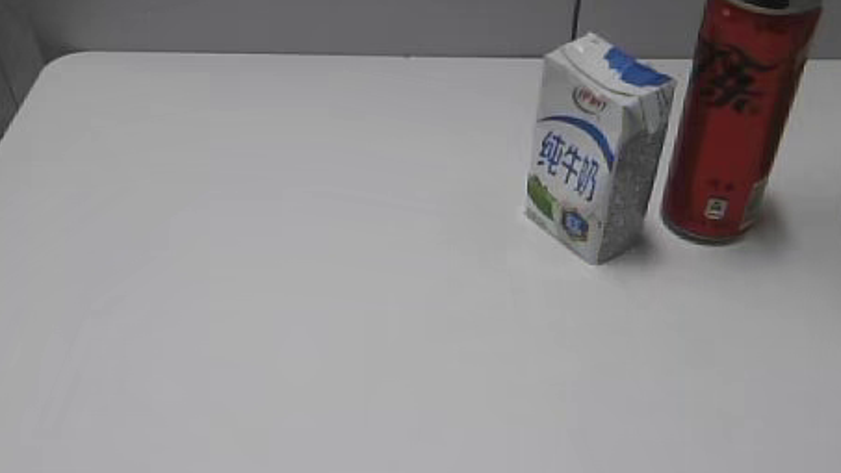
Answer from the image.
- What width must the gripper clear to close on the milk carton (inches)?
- Around 2.6 inches, I'd say.
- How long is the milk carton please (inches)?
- It measures roughly 4.2 inches.
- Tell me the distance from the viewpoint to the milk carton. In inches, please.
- I'd say 17.5 inches.
